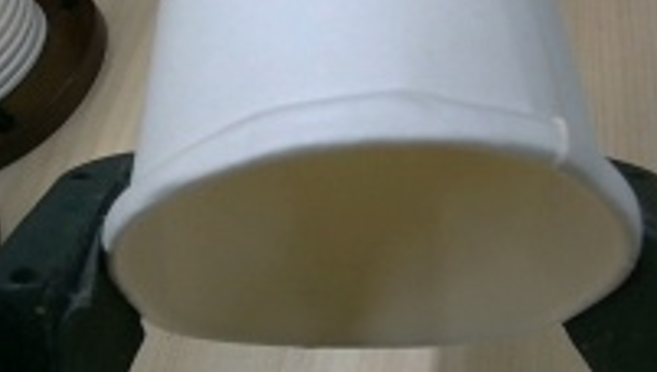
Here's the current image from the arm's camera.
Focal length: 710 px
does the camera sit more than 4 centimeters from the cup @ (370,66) yep
